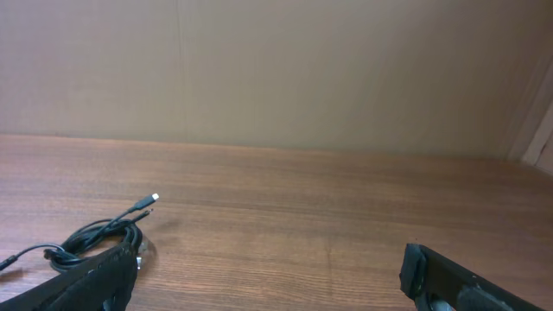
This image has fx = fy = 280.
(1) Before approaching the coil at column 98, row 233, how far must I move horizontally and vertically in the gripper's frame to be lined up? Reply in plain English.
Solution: To line the gripper up with the coil at column 98, row 233 in its own frame, it should move 0.216 m left and 0.159 m down.
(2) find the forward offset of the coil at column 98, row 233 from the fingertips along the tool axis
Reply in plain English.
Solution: Along the tool axis, the coil at column 98, row 233 sits beyond the tool tip by 0.197 m.
